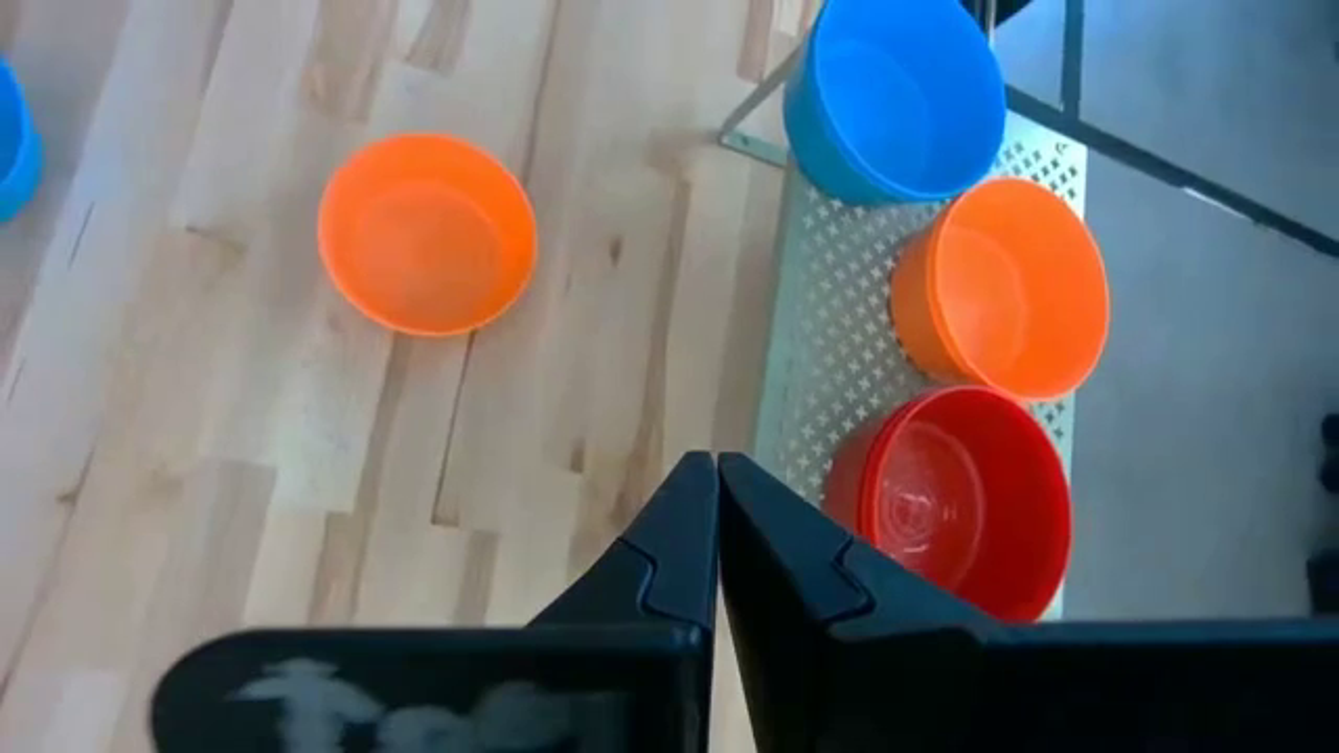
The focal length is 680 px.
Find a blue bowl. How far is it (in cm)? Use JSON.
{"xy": [894, 90], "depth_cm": 38.4}
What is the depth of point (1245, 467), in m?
2.061
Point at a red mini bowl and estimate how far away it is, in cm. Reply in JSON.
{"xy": [946, 480], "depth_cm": 37.0}
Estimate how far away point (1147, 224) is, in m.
2.047
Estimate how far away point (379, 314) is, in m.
0.395
